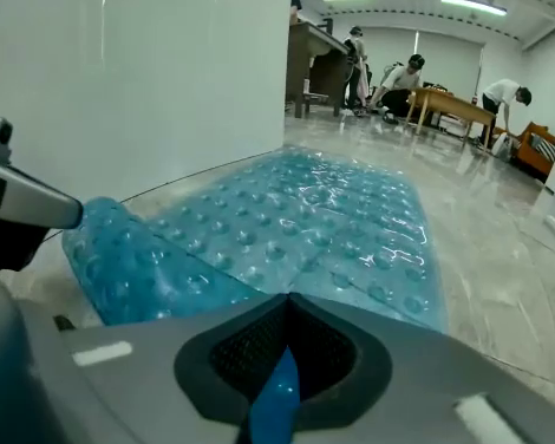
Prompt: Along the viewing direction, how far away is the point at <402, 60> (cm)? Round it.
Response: Roughly 275 centimetres

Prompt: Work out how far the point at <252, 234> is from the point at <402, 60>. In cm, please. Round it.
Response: Roughly 550 centimetres

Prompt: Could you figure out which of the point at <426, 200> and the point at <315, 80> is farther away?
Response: The point at <315, 80>

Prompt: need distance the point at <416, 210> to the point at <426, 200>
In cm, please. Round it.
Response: Roughly 8 centimetres

